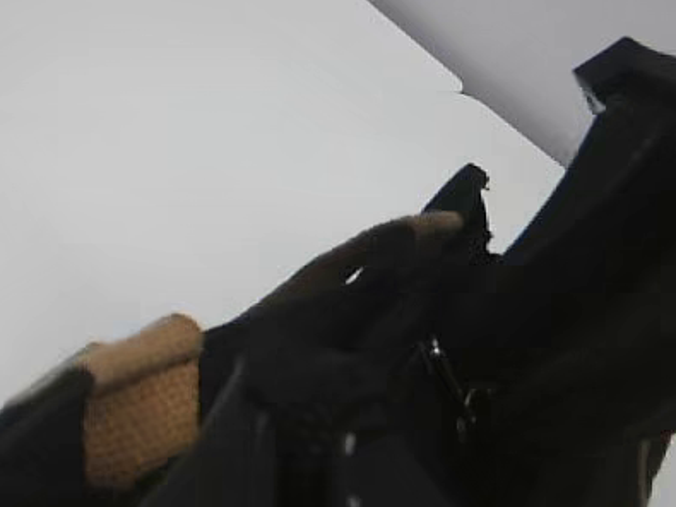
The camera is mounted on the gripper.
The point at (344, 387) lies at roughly 10.4 centimeters from the camera.
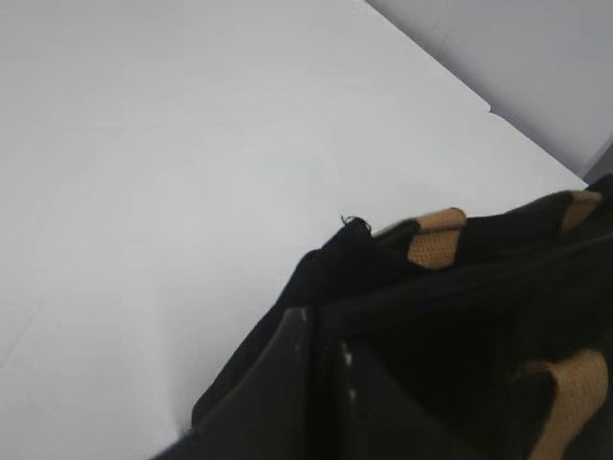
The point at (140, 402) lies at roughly 24.8 centimeters from the camera.
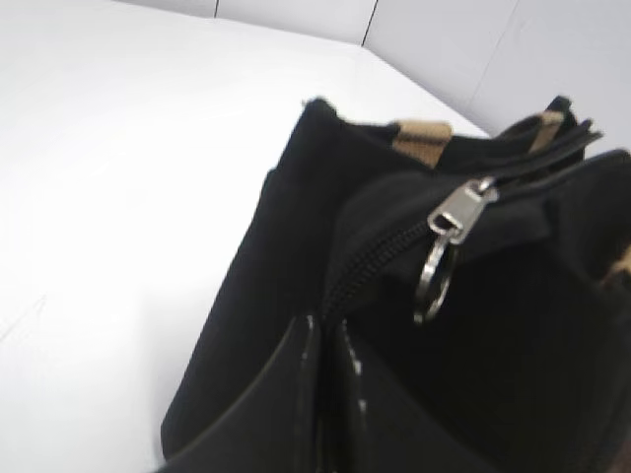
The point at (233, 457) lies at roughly 6.4 centimeters from the camera.
